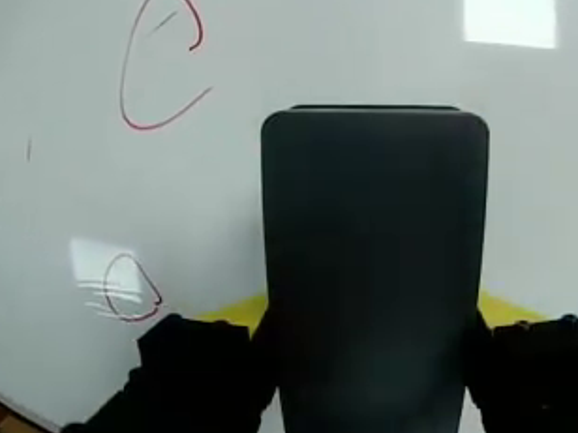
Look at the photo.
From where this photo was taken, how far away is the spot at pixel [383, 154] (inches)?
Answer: Looks like 3.2 in.
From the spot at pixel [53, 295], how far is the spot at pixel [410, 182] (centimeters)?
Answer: approx 25.7 cm
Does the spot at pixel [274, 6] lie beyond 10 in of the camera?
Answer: No.
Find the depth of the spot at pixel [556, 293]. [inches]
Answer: Its depth is about 6.9 in.
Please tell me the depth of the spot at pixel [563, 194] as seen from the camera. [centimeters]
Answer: Depth: 16.5 cm.
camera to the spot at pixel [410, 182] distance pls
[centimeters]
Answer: I'd estimate 8.1 cm.
